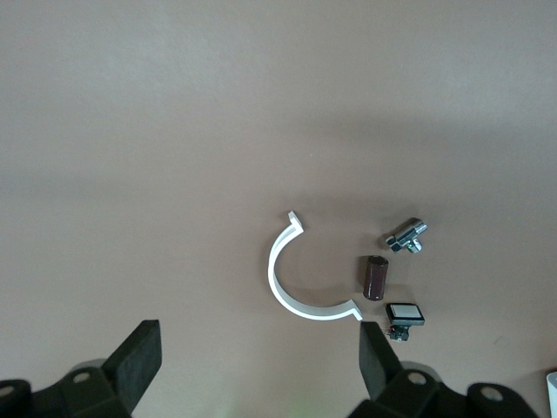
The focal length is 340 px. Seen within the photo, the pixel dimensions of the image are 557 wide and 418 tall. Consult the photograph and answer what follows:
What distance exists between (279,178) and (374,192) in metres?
0.134

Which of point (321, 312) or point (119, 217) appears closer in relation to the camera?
point (119, 217)

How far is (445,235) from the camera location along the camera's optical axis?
49.4cm

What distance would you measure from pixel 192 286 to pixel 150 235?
0.102 metres

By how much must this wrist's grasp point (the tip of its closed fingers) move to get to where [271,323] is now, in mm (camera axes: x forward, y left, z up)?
(382, 6, -117)

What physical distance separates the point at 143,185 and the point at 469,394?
1.493 feet

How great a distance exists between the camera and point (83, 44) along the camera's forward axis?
1.341 feet

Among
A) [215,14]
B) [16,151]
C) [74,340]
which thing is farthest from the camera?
[74,340]

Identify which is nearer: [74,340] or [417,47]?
[417,47]

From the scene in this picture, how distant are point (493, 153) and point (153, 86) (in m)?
0.456

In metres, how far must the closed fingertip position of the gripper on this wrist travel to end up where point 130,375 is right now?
0.062

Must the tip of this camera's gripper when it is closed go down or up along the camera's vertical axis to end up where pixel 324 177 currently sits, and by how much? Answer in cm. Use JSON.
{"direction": "up", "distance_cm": 11.1}

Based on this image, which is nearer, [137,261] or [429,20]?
[429,20]

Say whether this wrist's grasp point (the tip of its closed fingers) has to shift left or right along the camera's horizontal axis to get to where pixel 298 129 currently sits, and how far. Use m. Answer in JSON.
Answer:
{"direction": "right", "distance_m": 0.034}

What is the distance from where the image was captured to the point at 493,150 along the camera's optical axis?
0.451 m

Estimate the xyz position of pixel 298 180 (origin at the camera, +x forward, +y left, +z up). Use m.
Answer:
(0.466, -0.023, 0.044)

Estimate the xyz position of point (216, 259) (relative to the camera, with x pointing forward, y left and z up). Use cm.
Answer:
(50.8, 9.8, -7.1)

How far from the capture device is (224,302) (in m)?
0.533

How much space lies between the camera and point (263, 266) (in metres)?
0.512

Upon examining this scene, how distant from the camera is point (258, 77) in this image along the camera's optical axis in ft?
1.383

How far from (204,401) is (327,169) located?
47.0cm

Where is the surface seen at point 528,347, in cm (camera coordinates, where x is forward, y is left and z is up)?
(56.2, -41.6, -22.7)

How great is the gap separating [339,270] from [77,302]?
0.419 metres

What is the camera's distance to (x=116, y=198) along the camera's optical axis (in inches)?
18.72

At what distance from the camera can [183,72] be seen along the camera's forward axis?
1.375 feet

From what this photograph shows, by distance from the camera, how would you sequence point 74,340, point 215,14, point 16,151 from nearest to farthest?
point 215,14 → point 16,151 → point 74,340

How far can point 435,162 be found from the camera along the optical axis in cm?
45.7
